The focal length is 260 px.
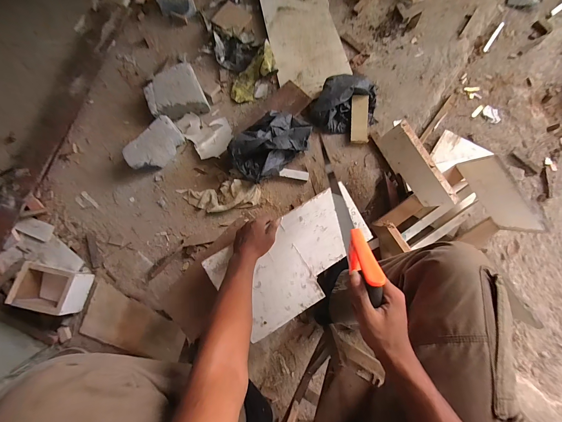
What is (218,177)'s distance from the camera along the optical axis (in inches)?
36.82

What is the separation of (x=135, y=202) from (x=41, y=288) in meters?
0.40

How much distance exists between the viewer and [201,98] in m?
0.96

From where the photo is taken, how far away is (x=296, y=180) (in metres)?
0.92

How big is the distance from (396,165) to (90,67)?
4.058ft

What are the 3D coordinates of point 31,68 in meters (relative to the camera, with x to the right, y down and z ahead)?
(-1.086, -0.619, 1.145)

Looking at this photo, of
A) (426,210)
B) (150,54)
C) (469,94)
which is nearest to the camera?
(426,210)

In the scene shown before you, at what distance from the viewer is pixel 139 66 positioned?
1.08m

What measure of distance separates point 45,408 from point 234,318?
0.668 feet

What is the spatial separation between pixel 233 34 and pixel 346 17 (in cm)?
45.0

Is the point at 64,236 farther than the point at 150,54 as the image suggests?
No

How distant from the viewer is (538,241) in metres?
0.86

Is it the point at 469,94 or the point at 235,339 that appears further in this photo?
the point at 469,94

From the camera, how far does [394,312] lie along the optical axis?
0.35m

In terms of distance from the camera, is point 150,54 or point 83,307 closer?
point 83,307

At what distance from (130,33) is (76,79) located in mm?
289

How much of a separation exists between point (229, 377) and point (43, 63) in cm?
154.1

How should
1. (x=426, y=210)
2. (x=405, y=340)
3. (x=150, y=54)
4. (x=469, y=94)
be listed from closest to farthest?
1. (x=405, y=340)
2. (x=426, y=210)
3. (x=469, y=94)
4. (x=150, y=54)

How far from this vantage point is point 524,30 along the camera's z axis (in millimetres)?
1010

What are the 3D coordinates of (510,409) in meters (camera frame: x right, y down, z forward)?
(0.283, 0.244, 0.324)

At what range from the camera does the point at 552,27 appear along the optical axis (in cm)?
99.8

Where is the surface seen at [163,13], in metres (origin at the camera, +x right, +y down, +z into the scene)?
(-0.489, -0.823, 1.095)

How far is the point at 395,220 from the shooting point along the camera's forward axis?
86.3 centimetres
